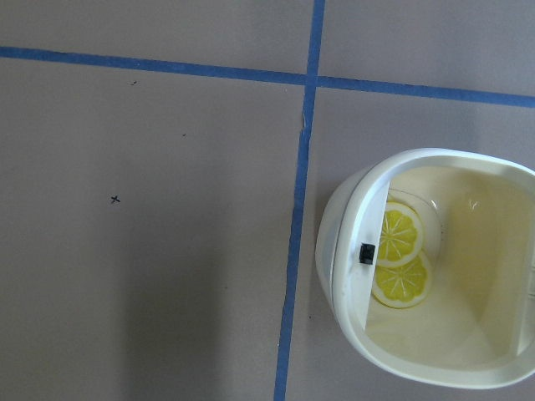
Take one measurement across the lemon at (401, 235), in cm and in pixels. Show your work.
Real span ≈ 5.5 cm
Edges: (397, 266), (406, 206)
Apparent span = √((406 − 397)² + (266 − 206)²) = 61 px
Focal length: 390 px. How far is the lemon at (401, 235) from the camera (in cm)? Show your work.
Depth = focal length × real span ÷ apparent span = 390 × 5.5 ÷ 61 = 35.2 cm
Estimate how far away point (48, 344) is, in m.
0.355
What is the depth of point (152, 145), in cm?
35.3
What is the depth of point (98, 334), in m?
0.355
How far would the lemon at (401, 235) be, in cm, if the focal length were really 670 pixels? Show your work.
Depth = focal length × real span ÷ apparent span = 670 × 5.5 ÷ 61 = 60.4 cm
